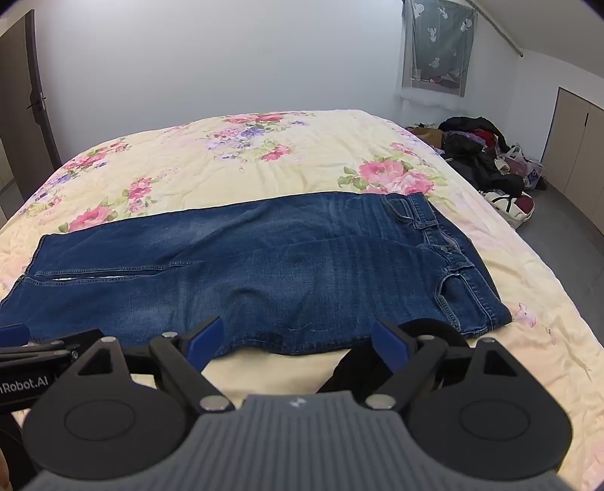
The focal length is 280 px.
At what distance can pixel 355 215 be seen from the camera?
57.8 centimetres

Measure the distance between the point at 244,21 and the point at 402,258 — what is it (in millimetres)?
2227

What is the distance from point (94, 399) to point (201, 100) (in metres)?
2.395

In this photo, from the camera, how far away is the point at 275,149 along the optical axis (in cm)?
85.6

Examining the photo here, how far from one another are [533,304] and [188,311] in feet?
1.922

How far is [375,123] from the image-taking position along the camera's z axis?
1.085 meters

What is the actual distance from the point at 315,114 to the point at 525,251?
1.034 meters

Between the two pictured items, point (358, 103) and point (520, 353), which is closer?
point (520, 353)

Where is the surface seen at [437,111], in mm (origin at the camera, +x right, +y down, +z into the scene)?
(1428, -1458, 2401)

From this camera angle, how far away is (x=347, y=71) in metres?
2.043

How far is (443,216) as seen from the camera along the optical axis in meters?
0.572

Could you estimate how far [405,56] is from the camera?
2006mm

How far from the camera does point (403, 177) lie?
0.715 m

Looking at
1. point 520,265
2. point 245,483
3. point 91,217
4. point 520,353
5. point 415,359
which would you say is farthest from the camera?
point 91,217

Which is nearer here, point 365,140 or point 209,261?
point 209,261

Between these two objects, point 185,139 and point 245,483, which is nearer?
point 245,483

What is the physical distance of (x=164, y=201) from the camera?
0.648 metres

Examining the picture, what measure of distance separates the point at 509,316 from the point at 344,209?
393 millimetres

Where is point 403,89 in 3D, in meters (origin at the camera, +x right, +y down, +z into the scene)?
(0.985, -1.547, 2.221)

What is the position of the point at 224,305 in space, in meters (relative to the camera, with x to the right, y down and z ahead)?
(-0.107, 0.075, 0.396)

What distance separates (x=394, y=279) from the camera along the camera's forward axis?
0.424m

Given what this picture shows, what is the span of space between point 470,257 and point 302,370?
1.208 feet

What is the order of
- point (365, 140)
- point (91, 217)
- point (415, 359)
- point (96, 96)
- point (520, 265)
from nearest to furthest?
point (415, 359) < point (520, 265) < point (91, 217) < point (365, 140) < point (96, 96)
